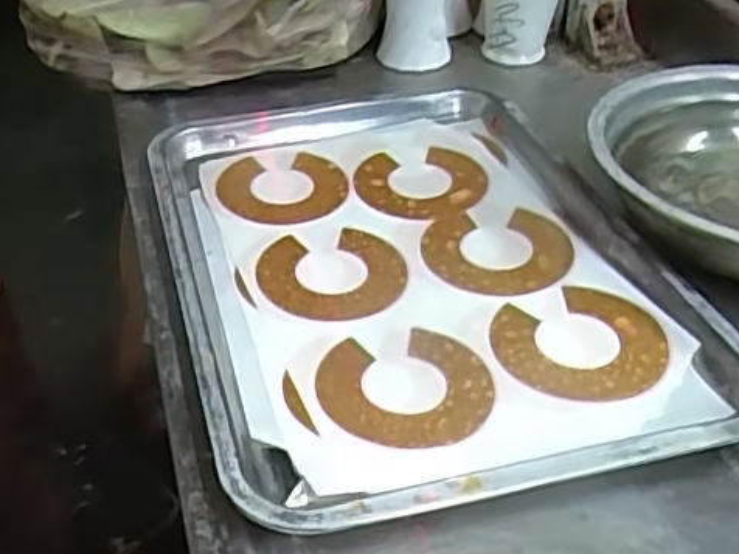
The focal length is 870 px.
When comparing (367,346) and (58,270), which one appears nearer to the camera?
(367,346)

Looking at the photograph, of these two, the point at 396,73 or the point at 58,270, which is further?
the point at 58,270

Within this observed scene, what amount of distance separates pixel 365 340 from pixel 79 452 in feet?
1.64

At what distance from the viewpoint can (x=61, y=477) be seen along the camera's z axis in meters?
0.84

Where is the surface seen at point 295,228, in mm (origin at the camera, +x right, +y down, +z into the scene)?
(-45, -29, 533)

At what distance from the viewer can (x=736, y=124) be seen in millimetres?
581

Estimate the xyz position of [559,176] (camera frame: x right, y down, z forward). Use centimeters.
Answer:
(12.3, -6.6, 58.7)

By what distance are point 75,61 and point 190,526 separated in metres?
0.44

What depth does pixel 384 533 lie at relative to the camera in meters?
0.36

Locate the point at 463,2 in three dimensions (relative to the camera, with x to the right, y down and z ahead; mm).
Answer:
(79, -234, 759)

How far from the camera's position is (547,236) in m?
0.53

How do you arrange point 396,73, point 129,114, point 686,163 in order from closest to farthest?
point 686,163, point 129,114, point 396,73

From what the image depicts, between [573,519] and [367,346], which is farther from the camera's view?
[367,346]

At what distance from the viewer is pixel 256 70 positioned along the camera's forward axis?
66.0cm

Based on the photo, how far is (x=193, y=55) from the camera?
635 millimetres

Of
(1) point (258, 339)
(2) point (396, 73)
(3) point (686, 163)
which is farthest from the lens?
(2) point (396, 73)

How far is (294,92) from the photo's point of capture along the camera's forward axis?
0.68 metres

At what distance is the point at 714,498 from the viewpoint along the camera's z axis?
15.36 inches

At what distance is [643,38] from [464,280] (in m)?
0.35

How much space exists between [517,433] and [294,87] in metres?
0.38

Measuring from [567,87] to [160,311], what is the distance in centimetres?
40.7

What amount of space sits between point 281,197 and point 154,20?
0.19m

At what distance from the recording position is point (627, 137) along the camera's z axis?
1.884 feet
